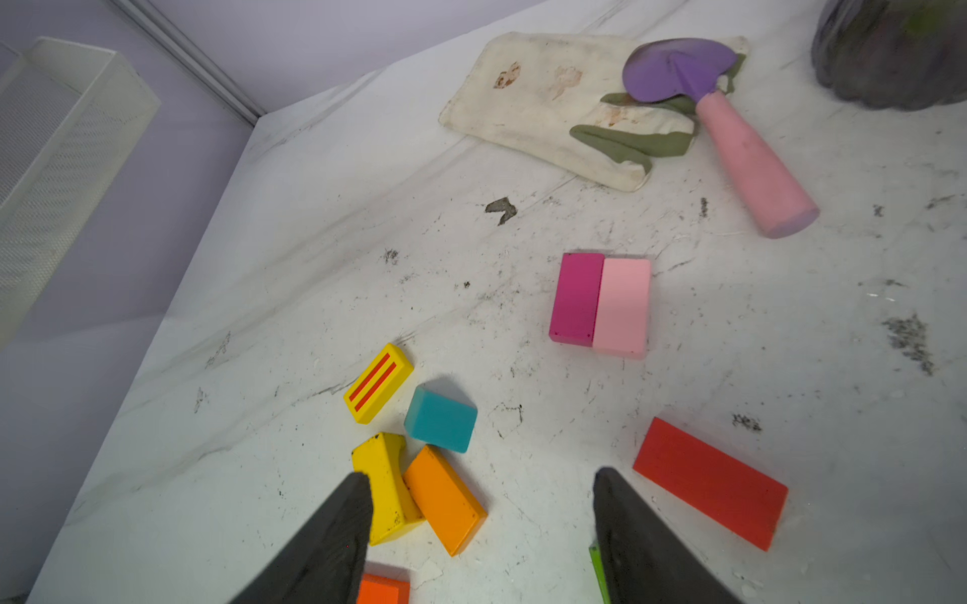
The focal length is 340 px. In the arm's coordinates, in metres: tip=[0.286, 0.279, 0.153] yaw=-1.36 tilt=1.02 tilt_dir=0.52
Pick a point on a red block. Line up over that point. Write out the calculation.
Red block: pixel (730, 492)
Where the gripper would land: (576, 483)
Error right in the image ≈ 0.076 m
Error up in the image ≈ -0.004 m
Image right, in the arm's axes = (cos(yaw), sin(yaw)) = (cos(-1.36), sin(-1.36)) = (0.209, -0.978)
Image up, in the arm's axes = (-sin(yaw), cos(yaw)) = (0.978, 0.209)
Move = error right × image right + error up × image up = 0.076 × (0.209, -0.978) + (-0.004) × (0.978, 0.209) = (0.012, -0.075) m
Goal = tip + move = (0.286, 0.279) + (0.012, -0.075) = (0.298, 0.204) m
Distance to move = √(0.012² + (-0.075)²) = 0.076 m
Lined up before the move (within 0.02 m)? 0.076 ≥ 0.02, so no
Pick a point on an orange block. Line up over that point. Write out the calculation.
Orange block: pixel (448, 504)
Where the gripper would land: (576, 483)
Error right in the image ≈ -0.078 m
Error up in the image ≈ -0.011 m
Image right, in the arm's axes = (cos(yaw), sin(yaw)) = (cos(-1.36), sin(-1.36)) = (0.209, -0.978)
Image up, in the arm's axes = (-sin(yaw), cos(yaw)) = (0.978, 0.209)
Move = error right × image right + error up × image up = -0.078 × (0.209, -0.978) + (-0.011) × (0.978, 0.209) = (-0.027, 0.074) m
Goal = tip + move = (0.286, 0.279) + (-0.027, 0.074) = (0.259, 0.353) m
Distance to move = √((-0.027)² + 0.074²) = 0.079 m
Lined up before the move (within 0.02 m)? 0.079 ≥ 0.02, so no
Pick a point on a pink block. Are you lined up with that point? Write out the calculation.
Pink block: pixel (626, 278)
Where the gripper would land: (576, 483)
Error right in the image ≈ 0.051 m
Error up in the image ≈ 0.111 m
Image right, in the arm's axes = (cos(yaw), sin(yaw)) = (cos(-1.36), sin(-1.36)) = (0.209, -0.978)
Image up, in the arm's axes = (-sin(yaw), cos(yaw)) = (0.978, 0.209)
Move = error right × image right + error up × image up = 0.051 × (0.209, -0.978) + 0.111 × (0.978, 0.209) = (0.119, -0.027) m
Goal = tip + move = (0.286, 0.279) + (0.119, -0.027) = (0.405, 0.252) m
Distance to move = √(0.119² + (-0.027)²) = 0.122 m
Lined up (within 0.02 m)? 0.122 ≥ 0.02, so no
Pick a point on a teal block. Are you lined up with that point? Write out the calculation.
Teal block: pixel (441, 420)
Where the gripper would land: (576, 483)
Error right in the image ≈ -0.084 m
Error up in the image ≈ 0.036 m
Image right, in the arm's axes = (cos(yaw), sin(yaw)) = (cos(-1.36), sin(-1.36)) = (0.209, -0.978)
Image up, in the arm's axes = (-sin(yaw), cos(yaw)) = (0.978, 0.209)
Move = error right × image right + error up × image up = -0.084 × (0.209, -0.978) + 0.036 × (0.978, 0.209) = (0.018, 0.090) m
Goal = tip + move = (0.286, 0.279) + (0.018, 0.090) = (0.304, 0.369) m
Distance to move = √(0.018² + 0.090²) = 0.092 m
Lined up (within 0.02 m)? 0.092 ≥ 0.02, so no
